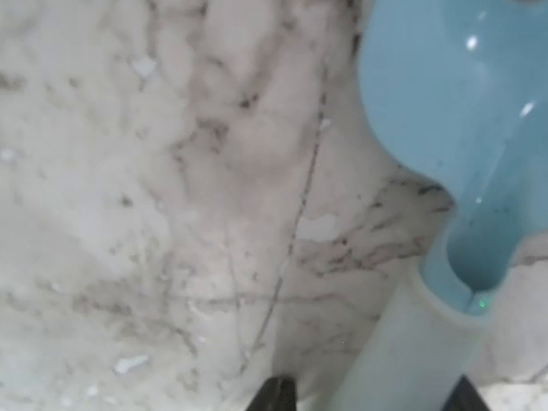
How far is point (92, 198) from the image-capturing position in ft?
0.279

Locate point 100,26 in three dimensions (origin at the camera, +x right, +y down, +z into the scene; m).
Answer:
(-0.028, -0.028, 0.070)

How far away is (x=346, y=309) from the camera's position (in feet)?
0.290

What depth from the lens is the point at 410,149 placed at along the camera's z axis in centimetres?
6.5

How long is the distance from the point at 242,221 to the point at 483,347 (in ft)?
0.211

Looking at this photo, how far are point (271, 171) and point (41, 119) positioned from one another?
4.2 cm

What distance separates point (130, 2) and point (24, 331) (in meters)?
0.075

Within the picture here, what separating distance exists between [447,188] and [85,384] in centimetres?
9.8

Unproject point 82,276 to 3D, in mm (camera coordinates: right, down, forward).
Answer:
(-40, 14, 94)

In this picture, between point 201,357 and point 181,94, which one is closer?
point 181,94

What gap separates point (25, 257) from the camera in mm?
94

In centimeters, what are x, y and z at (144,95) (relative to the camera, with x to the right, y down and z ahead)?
(-2.2, -1.9, 7.4)

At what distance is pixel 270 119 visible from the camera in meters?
0.072

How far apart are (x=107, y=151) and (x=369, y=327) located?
2.57 inches

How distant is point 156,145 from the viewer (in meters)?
0.078

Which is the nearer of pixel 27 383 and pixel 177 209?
pixel 177 209

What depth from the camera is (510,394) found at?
9.3 centimetres

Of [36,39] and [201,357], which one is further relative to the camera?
[201,357]

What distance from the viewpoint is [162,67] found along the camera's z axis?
0.071m

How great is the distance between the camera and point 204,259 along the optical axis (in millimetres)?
88
